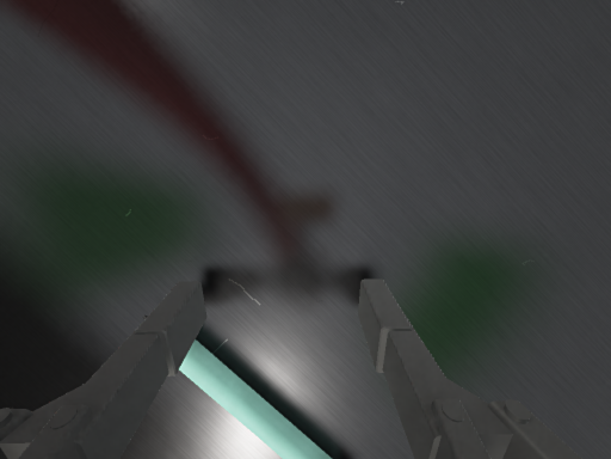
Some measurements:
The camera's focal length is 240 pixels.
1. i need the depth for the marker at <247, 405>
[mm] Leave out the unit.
118
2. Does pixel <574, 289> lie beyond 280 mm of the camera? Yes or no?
no
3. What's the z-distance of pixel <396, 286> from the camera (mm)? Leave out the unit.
125
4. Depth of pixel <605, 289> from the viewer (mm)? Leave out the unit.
124
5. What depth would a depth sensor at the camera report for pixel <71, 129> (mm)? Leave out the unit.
120
